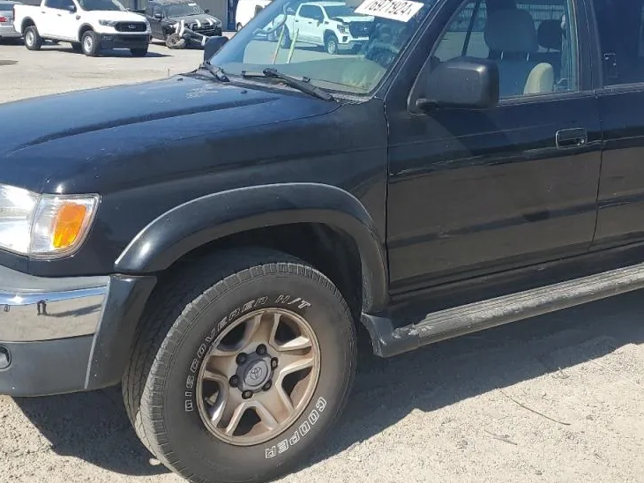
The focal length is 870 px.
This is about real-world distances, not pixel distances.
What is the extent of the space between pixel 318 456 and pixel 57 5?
2536 cm

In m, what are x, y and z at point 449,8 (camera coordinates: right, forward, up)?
(0.57, 3.82, 1.04)

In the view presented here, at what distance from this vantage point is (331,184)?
340 cm

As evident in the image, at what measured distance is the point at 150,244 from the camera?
9.95 feet

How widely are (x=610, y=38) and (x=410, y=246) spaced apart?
5.25ft

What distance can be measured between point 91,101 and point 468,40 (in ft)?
5.64

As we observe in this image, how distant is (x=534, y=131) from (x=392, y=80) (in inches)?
29.7

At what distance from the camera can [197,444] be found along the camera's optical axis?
3.30 metres

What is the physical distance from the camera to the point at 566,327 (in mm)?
5079

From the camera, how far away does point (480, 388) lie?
4306 mm

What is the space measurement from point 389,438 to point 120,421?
46.8 inches

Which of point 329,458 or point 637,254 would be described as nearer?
point 329,458

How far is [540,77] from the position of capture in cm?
409

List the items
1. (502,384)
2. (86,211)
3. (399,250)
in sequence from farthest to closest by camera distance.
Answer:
(502,384), (399,250), (86,211)

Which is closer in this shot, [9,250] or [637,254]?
[9,250]

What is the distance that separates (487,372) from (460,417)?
54cm

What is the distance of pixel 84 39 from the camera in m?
25.5

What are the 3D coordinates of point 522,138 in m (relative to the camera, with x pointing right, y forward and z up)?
(0.91, 3.89, 0.47)

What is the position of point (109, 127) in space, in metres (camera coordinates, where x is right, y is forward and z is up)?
(-0.81, 3.38, 0.44)

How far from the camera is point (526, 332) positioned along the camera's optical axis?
4.99 m

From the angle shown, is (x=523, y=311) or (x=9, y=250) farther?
(x=523, y=311)

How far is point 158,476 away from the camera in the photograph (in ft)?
11.7

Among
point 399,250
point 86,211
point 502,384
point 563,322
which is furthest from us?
point 563,322
